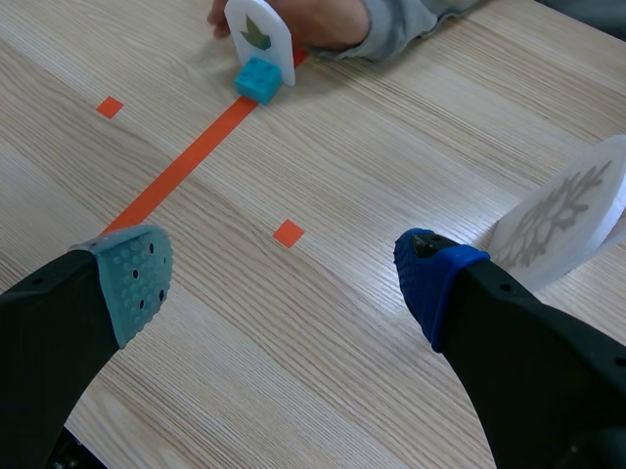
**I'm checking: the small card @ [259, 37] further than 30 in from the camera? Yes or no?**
no

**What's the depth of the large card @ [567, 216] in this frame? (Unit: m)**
0.213 m

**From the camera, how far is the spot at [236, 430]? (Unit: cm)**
27.1 cm

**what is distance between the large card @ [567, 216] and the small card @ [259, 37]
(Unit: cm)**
28.0 cm

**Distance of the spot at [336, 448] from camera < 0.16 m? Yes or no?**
no

